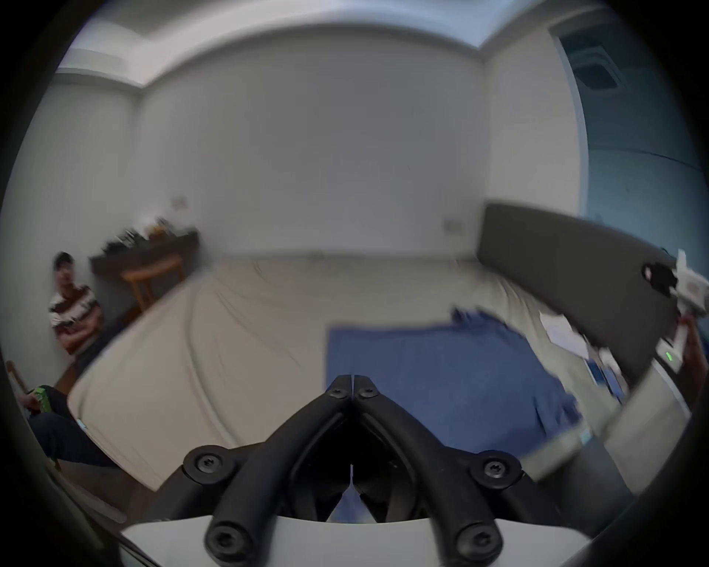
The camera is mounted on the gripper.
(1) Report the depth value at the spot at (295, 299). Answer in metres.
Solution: 0.852 m.
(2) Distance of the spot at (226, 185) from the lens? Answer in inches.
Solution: 48.8 in.
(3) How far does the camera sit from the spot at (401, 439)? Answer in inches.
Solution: 2.2 in.
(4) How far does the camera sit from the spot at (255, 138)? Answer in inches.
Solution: 44.4 in.
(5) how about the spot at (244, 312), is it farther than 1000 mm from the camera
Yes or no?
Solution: No.
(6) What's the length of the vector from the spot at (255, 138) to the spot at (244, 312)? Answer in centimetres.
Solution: 122.0 cm.
